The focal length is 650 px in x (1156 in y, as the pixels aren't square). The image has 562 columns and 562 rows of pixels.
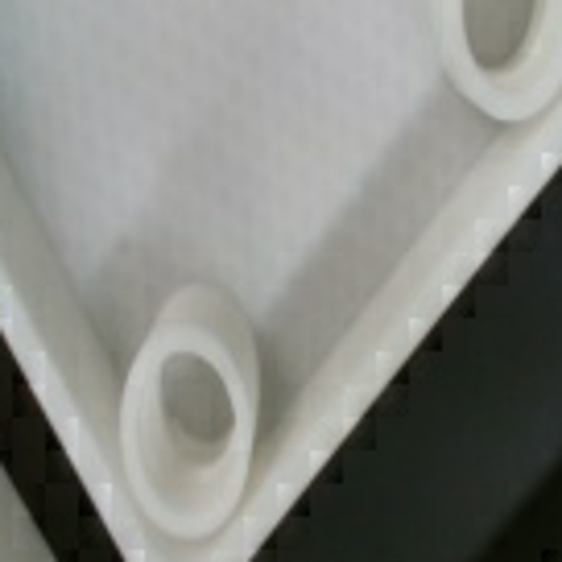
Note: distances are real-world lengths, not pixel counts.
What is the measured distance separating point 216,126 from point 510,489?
0.350ft

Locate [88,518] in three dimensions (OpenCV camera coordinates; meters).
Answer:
(-0.057, 0.040, 0.201)

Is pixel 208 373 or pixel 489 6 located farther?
pixel 208 373

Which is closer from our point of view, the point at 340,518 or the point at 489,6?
the point at 489,6

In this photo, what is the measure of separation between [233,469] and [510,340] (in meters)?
0.08

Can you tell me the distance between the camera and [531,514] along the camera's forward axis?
0.19 metres

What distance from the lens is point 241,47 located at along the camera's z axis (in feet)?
0.60

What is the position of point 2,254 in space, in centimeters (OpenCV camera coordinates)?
(-6.7, -0.3, 16.8)

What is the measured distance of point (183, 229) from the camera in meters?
0.19

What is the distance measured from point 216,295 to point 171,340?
2.3 centimetres

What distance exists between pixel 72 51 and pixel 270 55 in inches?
2.09

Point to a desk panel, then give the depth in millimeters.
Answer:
(254,138), 186 millimeters

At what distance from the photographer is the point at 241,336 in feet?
0.59

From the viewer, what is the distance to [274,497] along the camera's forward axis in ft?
0.54

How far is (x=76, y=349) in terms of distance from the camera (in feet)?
0.60

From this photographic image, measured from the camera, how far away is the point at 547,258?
0.604ft

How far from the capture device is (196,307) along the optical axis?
0.17m
